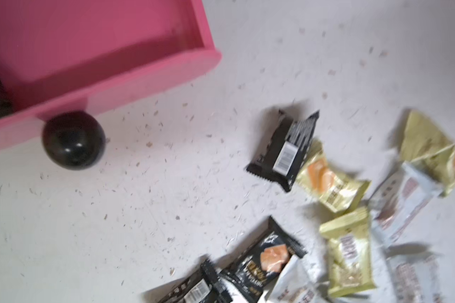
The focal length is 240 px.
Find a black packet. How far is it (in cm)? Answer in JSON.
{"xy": [253, 270], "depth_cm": 24.3}
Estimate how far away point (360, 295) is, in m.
0.263
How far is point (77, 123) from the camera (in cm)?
12.1
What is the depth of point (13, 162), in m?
0.253
